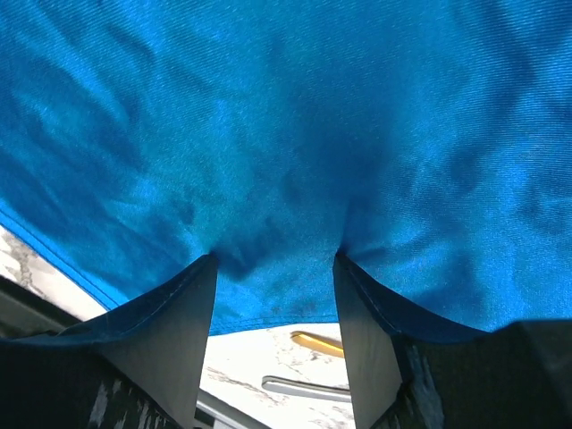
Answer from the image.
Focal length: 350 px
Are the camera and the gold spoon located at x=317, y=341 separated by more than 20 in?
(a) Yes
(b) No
(b)
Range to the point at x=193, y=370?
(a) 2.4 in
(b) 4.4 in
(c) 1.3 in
(b)
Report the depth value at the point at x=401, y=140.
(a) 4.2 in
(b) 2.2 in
(a)
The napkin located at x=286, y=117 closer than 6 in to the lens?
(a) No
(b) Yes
(b)
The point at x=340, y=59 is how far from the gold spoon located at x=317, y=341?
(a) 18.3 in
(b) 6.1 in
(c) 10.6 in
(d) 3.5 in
(b)
